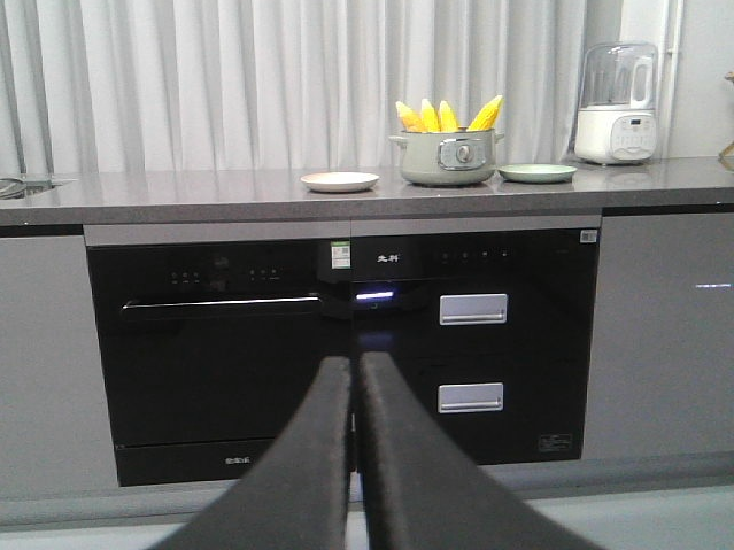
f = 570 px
Locate the green plate with one point.
(x=537, y=173)
